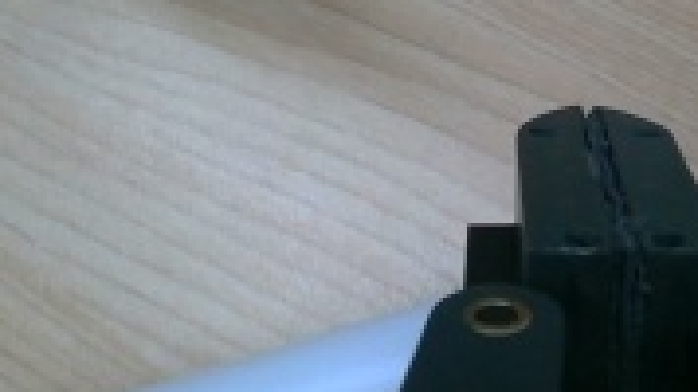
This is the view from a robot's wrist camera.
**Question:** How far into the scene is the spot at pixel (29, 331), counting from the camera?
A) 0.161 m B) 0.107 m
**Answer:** A)

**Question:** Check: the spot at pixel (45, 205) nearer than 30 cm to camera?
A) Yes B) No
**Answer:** A)

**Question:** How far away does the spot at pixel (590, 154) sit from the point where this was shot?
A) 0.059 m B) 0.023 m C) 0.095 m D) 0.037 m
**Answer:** C)

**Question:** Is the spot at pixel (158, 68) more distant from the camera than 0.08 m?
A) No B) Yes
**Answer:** B)

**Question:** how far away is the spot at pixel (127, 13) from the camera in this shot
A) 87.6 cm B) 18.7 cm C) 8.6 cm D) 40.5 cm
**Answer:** B)

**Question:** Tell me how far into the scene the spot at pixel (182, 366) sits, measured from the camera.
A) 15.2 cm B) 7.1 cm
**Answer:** A)

